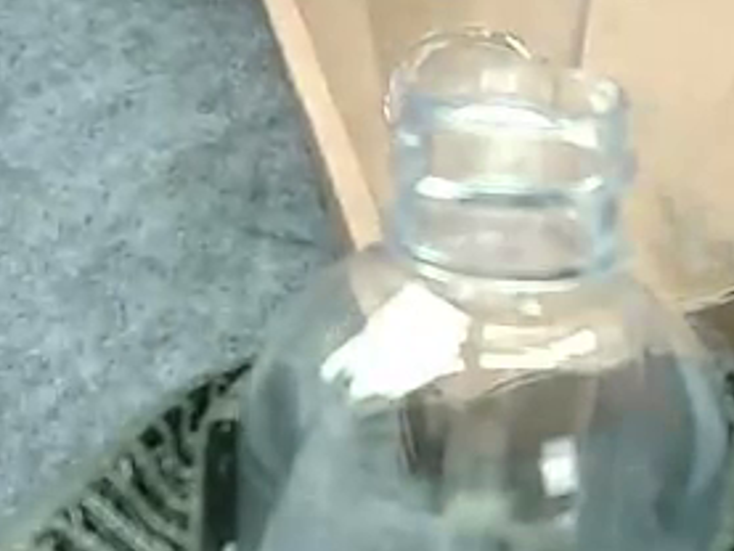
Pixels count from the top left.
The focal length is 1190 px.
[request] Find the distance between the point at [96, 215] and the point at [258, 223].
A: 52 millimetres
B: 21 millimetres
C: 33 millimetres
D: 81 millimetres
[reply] C
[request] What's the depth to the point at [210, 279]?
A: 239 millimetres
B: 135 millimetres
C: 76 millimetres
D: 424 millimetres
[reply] A
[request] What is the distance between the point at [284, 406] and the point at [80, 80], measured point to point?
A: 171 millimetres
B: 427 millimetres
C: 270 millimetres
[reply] A
